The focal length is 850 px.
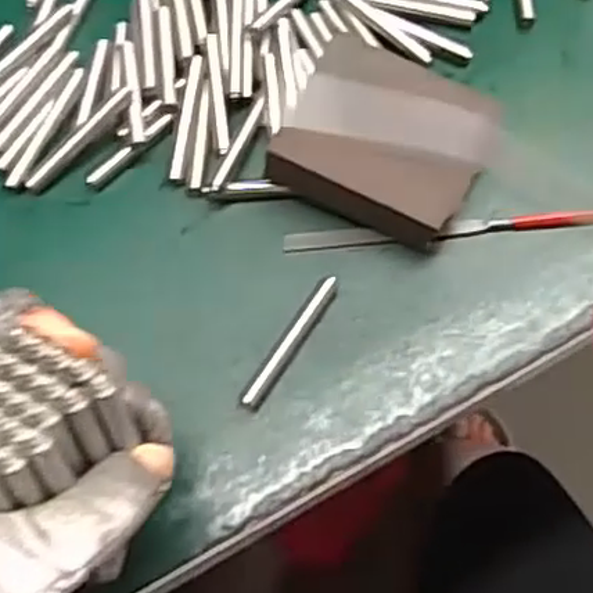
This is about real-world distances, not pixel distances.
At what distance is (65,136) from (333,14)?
13.6 cm

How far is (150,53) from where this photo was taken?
0.385 meters

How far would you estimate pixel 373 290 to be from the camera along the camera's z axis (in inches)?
13.73

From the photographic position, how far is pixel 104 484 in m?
0.262

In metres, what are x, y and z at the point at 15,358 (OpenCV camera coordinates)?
(-0.080, 0.016, 0.264)

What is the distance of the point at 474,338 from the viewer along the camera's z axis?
13.35 inches

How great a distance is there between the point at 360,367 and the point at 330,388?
1.4cm

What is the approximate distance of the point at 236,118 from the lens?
37.3 cm

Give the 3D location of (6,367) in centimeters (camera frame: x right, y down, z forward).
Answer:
(-8.2, 1.9, 26.3)

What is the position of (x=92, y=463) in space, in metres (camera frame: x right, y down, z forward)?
(-0.058, 0.047, 0.269)

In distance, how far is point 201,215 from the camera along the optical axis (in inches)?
14.52

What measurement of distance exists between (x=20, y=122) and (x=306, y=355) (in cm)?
16.5

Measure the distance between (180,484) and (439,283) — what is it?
124 millimetres

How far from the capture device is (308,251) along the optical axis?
0.355 metres

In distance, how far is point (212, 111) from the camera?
37.3 centimetres

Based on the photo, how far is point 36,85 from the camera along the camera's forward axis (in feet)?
1.276

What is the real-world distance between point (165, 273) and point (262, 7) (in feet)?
0.451
